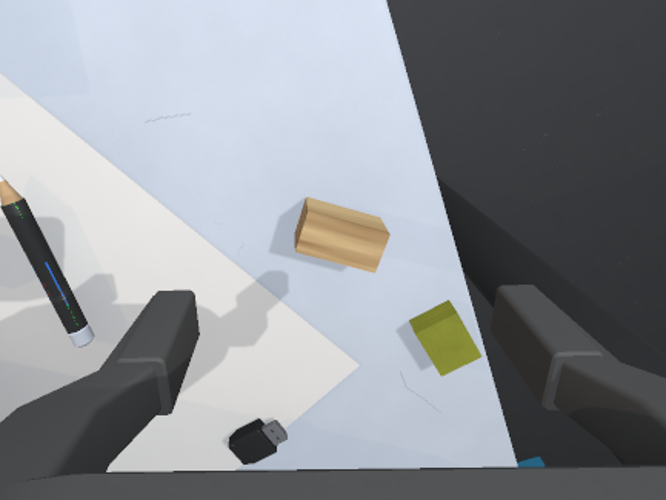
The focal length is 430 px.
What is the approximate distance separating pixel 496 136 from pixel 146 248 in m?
0.884

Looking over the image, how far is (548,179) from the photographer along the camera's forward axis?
3.235ft

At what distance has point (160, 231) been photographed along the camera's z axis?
8.09 inches

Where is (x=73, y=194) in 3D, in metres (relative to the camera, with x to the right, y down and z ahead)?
(-0.125, -0.027, 0.194)

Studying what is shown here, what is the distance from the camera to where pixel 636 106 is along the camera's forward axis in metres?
0.936

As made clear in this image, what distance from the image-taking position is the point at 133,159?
0.191 meters

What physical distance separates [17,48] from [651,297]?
4.450 ft

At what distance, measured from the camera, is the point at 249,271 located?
8.68 inches

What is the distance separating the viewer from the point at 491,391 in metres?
0.267

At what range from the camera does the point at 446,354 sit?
0.778 feet

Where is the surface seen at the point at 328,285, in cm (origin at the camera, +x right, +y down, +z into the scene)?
(-0.4, 1.7, 22.8)

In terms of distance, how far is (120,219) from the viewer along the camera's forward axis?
0.201 meters
